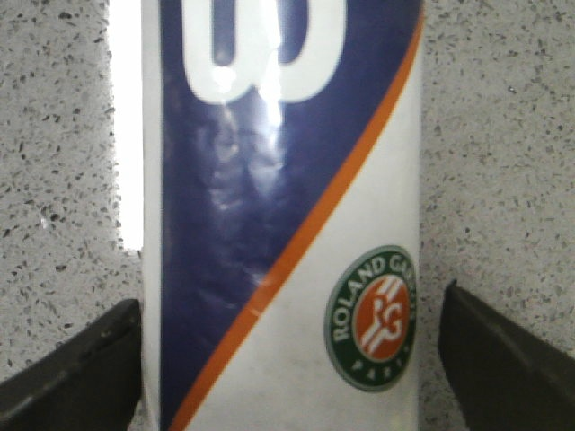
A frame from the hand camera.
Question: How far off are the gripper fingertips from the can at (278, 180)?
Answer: Roughly 5.6 cm.

